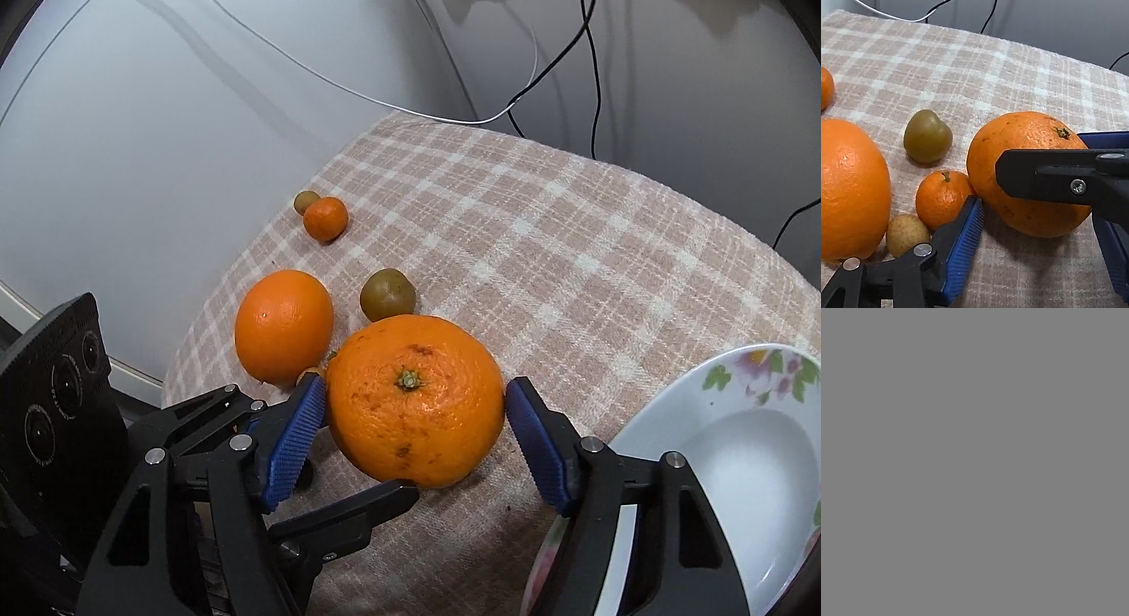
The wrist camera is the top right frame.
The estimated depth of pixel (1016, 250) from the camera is 14.0 centimetres.
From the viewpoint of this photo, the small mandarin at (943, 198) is 12.7 centimetres away.
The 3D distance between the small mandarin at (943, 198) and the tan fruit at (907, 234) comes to 2.7 centimetres.
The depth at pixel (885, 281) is 7.4 centimetres.
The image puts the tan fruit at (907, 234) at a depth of 11.9 centimetres.
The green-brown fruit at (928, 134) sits 15.6 centimetres from the camera.
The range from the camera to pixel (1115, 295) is 12.0 centimetres.
